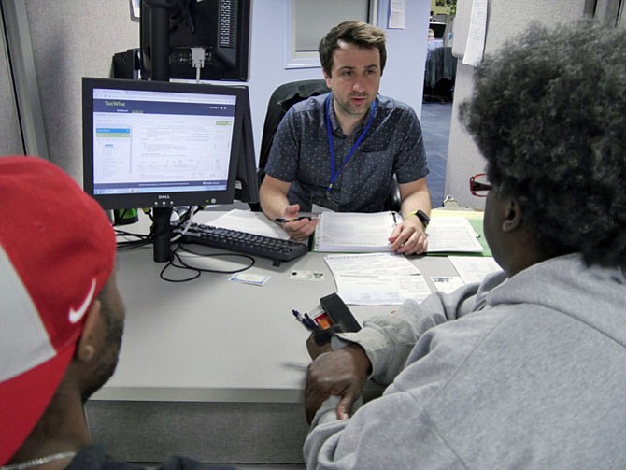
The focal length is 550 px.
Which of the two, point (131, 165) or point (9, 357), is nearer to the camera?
point (9, 357)

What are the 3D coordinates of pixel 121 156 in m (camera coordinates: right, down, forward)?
(-0.45, -0.18, 1.29)

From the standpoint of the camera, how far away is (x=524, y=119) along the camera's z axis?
0.62 metres

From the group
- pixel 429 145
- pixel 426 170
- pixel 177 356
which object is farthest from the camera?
pixel 429 145

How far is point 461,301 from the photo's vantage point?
1.09 metres

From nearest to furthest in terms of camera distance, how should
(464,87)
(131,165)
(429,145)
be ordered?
(131,165)
(464,87)
(429,145)

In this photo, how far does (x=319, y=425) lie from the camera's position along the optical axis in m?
0.84

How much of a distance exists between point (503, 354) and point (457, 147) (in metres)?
2.19

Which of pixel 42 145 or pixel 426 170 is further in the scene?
pixel 426 170

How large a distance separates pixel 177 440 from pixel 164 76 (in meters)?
0.88

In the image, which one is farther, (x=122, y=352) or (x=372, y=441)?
(x=122, y=352)

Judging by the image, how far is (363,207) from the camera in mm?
2080

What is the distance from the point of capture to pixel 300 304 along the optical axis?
3.93ft

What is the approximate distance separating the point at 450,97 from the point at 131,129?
848 centimetres

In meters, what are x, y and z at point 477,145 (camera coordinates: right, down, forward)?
(0.21, -0.11, 0.70)

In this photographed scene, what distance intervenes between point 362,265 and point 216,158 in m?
0.46

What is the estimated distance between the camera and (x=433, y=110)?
8203mm

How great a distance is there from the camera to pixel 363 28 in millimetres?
1924

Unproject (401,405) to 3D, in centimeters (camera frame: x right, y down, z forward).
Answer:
(10, 20, 64)

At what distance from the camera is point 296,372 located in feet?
3.17

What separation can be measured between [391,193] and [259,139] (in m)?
1.91

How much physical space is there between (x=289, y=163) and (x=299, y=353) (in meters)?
1.09

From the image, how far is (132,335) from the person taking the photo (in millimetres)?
1060
